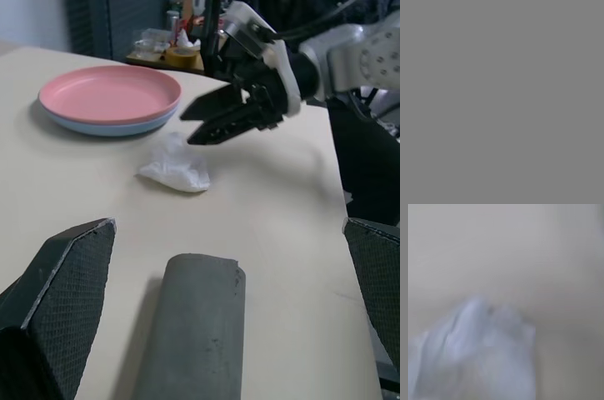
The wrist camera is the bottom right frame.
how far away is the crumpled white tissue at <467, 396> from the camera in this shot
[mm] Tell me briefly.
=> The crumpled white tissue at <467, 396> sits 155mm from the camera.
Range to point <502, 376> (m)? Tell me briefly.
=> From the viewpoint of this photo, point <502, 376> is 0.160m away.
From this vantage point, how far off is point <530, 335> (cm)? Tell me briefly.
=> Point <530, 335> is at a depth of 17.1cm.
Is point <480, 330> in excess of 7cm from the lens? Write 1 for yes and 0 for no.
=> 1
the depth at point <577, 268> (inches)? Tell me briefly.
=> Point <577, 268> is at a depth of 7.6in.
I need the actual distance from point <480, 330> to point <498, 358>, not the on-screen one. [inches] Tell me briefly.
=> Measured point to point, point <480, 330> and point <498, 358> are 0.7in apart.
